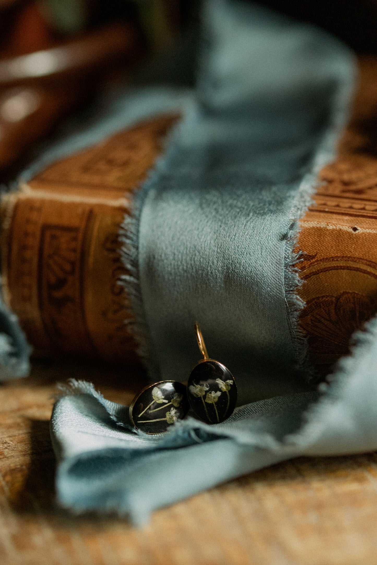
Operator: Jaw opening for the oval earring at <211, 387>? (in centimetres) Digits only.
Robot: 1
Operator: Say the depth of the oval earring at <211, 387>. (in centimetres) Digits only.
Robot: 19
